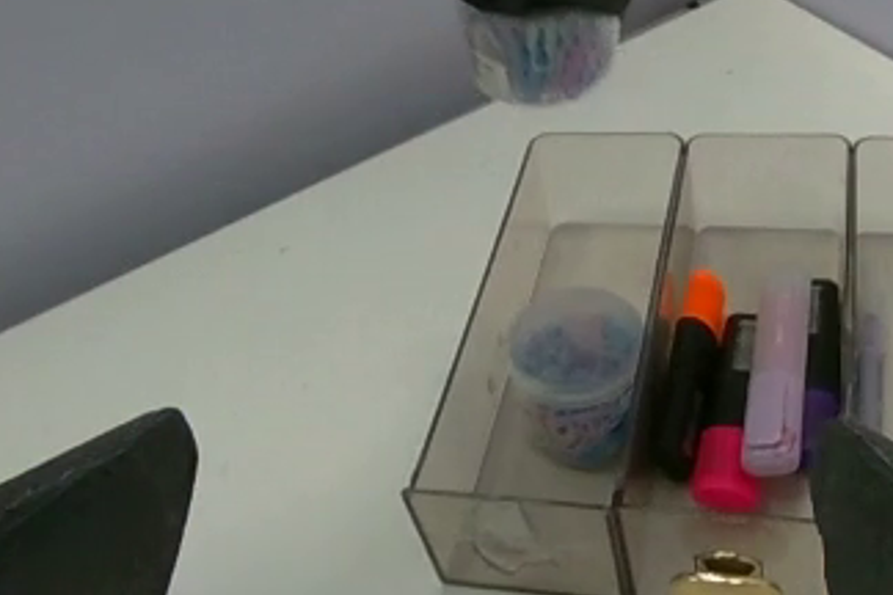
**For alignment with the lilac marker @ (778, 356), is a rightward move of the end effector required?**
Yes.

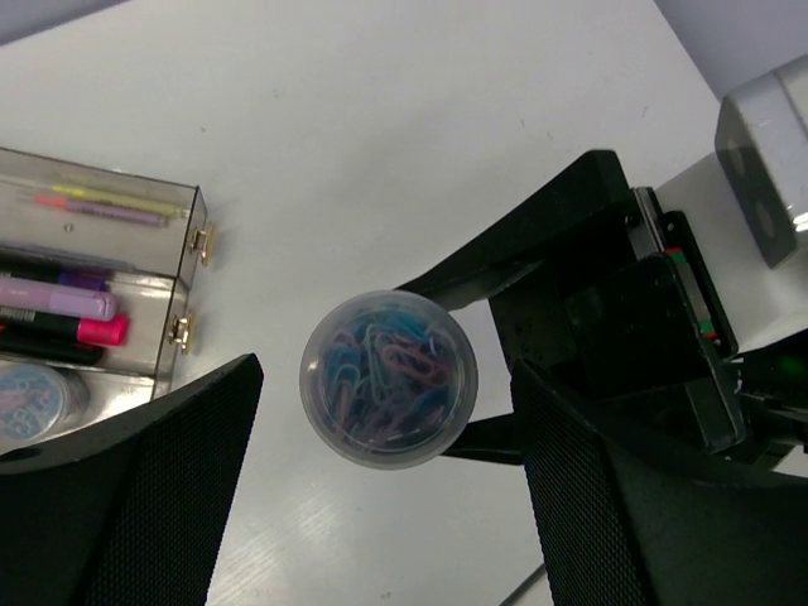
**For alignment with the lilac marker @ (32, 296), is a rightward move of the end effector required?**
No.

